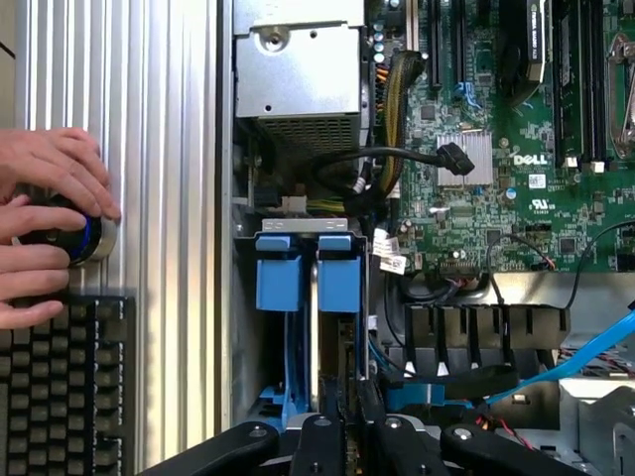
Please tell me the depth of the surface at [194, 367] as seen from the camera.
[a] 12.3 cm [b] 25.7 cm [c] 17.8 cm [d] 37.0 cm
[d]
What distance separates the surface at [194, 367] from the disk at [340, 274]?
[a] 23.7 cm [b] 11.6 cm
[a]
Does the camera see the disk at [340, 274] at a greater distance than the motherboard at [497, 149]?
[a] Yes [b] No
[b]
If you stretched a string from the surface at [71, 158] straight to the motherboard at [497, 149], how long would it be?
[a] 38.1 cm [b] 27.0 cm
[a]
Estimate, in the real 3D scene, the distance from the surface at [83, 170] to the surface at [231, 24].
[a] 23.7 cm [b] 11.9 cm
[a]
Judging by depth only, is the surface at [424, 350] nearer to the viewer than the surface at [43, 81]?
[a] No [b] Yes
[b]
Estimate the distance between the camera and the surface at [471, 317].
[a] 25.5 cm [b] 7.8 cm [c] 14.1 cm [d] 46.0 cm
[a]
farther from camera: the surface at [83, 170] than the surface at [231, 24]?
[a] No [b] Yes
[b]
